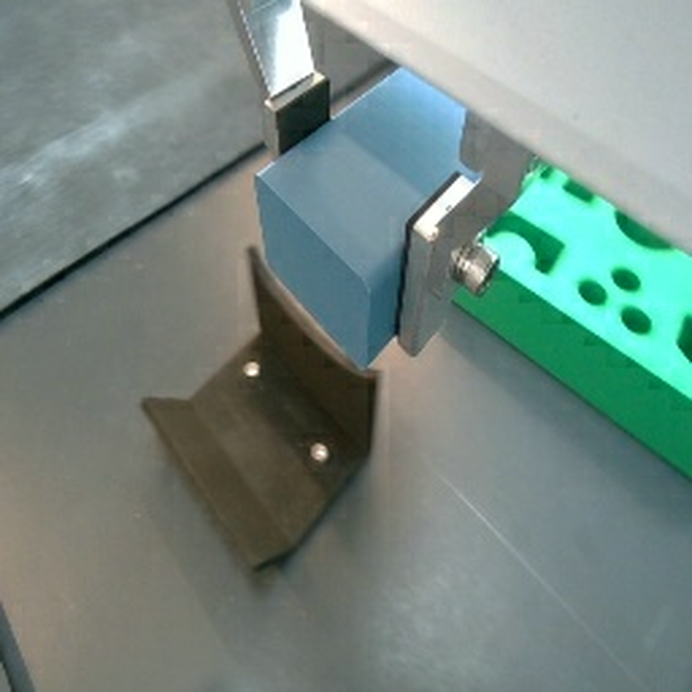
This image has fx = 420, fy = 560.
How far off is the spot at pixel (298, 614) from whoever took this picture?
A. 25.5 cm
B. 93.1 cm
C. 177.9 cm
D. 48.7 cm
A

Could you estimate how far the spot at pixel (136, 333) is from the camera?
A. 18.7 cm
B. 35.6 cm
B

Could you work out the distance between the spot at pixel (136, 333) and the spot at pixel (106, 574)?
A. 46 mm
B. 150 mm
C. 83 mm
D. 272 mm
B

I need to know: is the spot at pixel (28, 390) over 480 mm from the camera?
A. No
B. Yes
A

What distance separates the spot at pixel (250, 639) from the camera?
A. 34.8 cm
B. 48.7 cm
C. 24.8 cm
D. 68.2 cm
C

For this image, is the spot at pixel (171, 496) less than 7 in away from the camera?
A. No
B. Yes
A

